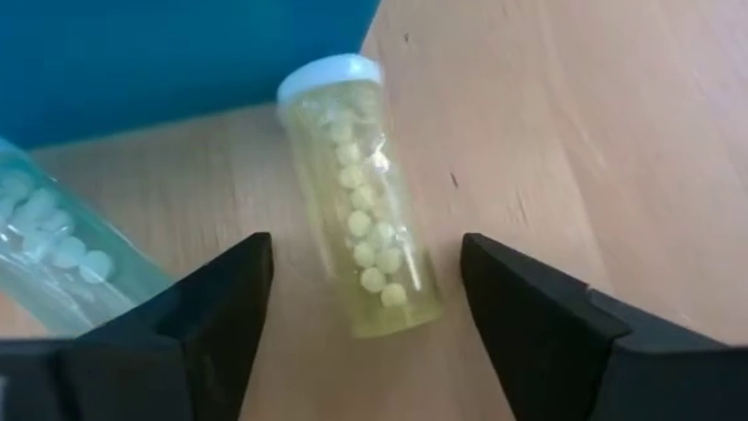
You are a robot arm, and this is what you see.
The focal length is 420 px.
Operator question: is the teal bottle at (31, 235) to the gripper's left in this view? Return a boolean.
true
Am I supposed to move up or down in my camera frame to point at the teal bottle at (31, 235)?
up
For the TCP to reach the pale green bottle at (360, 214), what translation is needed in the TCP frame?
0.4cm left, 1.3cm up, 0.0cm back
